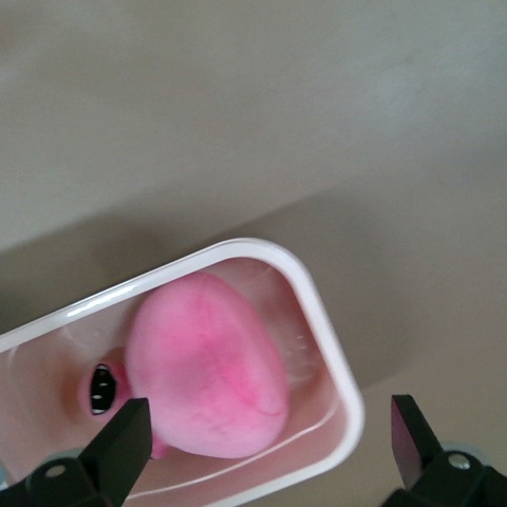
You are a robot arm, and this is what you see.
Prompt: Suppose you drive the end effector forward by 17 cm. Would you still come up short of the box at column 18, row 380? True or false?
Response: true

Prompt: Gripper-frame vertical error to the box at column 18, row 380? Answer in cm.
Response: down 9.2

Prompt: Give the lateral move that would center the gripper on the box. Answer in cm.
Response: left 26.6

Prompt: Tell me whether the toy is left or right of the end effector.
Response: left

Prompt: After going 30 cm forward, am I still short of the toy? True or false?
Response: false

